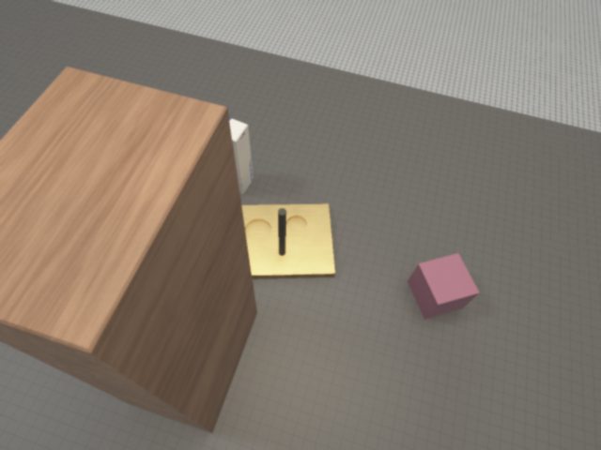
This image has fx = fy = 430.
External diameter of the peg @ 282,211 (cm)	0.7
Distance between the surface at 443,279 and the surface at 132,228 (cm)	27.2
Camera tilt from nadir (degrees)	31
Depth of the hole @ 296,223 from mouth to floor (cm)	0.5
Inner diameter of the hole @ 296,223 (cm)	1.9
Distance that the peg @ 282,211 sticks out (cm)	6.8
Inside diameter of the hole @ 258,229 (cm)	2.4
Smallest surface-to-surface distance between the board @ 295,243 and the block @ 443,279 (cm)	6.5
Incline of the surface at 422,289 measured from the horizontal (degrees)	90
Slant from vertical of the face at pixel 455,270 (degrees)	90
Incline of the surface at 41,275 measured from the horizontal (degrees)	0
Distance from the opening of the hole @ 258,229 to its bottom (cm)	0.4
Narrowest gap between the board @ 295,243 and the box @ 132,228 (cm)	2.4
